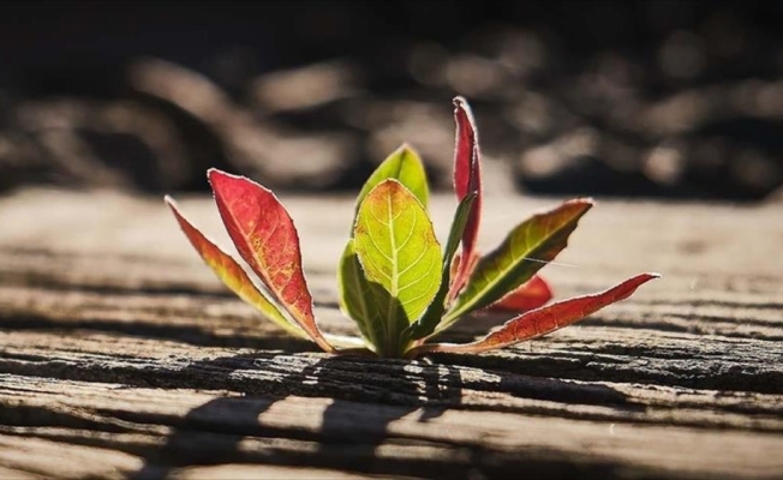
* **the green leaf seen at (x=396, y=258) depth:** 24.8 centimetres
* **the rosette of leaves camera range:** 24.8 centimetres
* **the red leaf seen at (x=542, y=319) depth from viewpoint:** 25.1 centimetres
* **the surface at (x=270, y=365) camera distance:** 25.3 centimetres
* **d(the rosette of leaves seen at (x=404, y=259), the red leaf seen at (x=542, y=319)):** 2.6 centimetres
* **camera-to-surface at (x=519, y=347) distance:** 26.3 centimetres
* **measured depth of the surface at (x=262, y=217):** 24.8 centimetres
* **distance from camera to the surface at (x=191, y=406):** 23.7 centimetres
